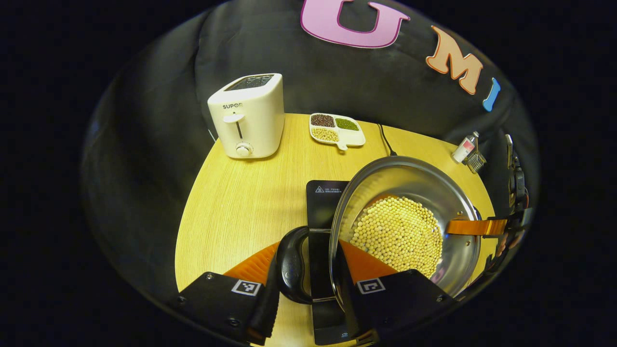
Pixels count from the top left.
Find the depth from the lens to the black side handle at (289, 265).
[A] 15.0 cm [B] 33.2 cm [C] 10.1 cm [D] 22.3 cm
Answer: [C] 10.1 cm
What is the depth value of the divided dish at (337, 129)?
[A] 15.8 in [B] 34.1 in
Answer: [A] 15.8 in
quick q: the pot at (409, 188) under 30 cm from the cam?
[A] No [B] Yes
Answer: [B] Yes
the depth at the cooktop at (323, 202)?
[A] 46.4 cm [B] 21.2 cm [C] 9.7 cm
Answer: [B] 21.2 cm
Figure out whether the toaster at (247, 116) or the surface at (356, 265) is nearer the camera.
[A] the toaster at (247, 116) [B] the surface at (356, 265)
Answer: [B] the surface at (356, 265)
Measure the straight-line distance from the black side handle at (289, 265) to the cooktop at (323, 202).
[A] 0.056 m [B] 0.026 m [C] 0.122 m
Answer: [C] 0.122 m
